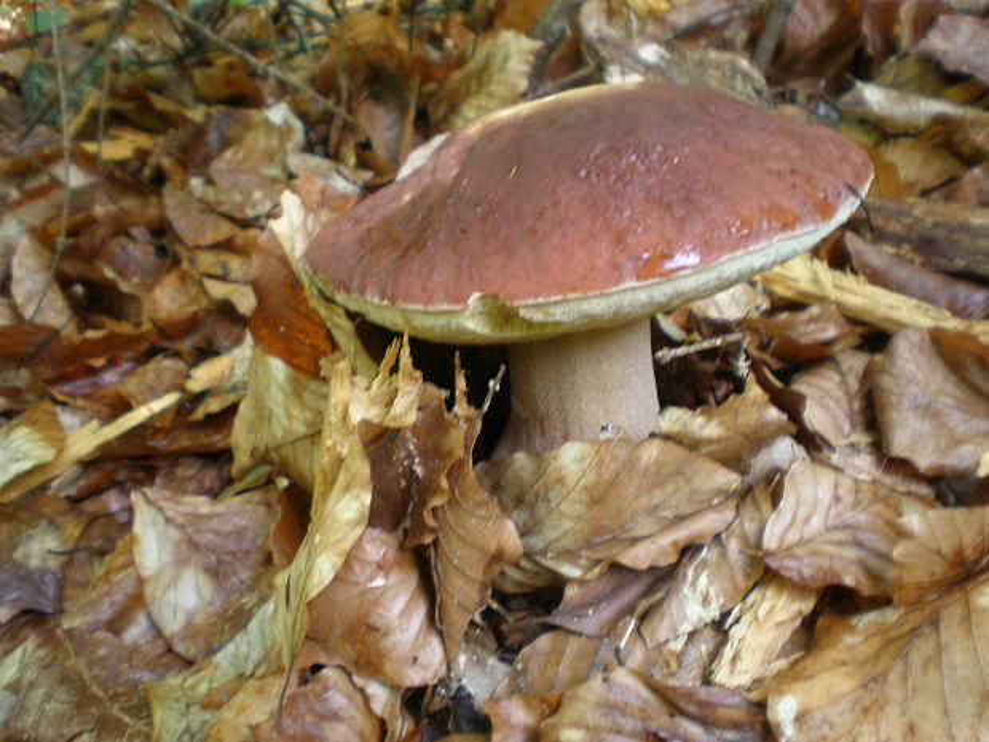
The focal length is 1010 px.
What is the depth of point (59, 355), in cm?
37.6
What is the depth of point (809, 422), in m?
0.266
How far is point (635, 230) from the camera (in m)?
0.205
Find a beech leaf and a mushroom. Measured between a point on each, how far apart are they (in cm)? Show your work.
Beech leaf: pixel (831, 530), depth ≈ 22.9 cm
Mushroom: pixel (587, 240), depth ≈ 20.5 cm
Gap across the image ≈ 8.5 cm
Depth gap = 22.9 - 20.5 = 2.4 cm
Total distance = √(gap across the image² + depth gap²) = √(8.5² + 2.4²) = 8.8 cm
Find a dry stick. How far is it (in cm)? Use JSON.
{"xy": [699, 347], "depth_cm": 29.3}
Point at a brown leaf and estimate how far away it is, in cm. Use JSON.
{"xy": [468, 538], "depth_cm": 22.6}
